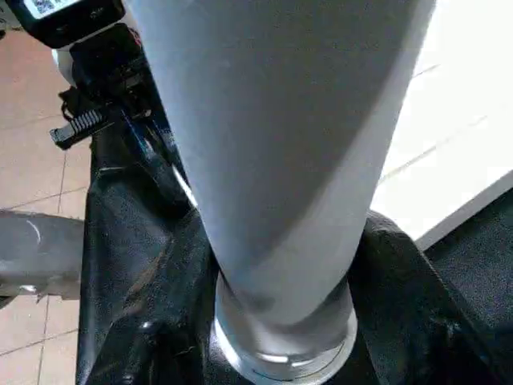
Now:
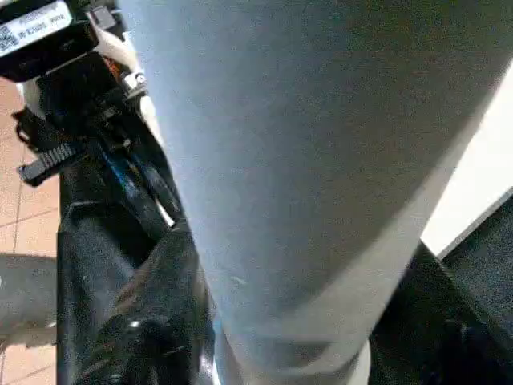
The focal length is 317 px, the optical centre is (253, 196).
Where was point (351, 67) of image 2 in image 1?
out of view
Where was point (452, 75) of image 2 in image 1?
out of view
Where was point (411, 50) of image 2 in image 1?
out of view
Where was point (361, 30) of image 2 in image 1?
out of view
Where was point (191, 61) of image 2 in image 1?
out of view
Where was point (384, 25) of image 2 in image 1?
out of view
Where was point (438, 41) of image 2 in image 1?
out of view
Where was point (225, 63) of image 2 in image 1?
out of view
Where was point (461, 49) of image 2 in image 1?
out of view
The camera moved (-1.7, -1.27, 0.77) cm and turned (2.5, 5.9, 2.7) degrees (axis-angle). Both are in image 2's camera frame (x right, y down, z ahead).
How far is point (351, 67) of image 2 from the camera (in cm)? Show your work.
Match in image 1: out of view, so can't triangulate
Depth by eye ≈ 3.8 cm
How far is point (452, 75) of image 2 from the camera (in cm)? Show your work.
Match in image 1: out of view, so can't triangulate
Depth by eye ≈ 3.8 cm
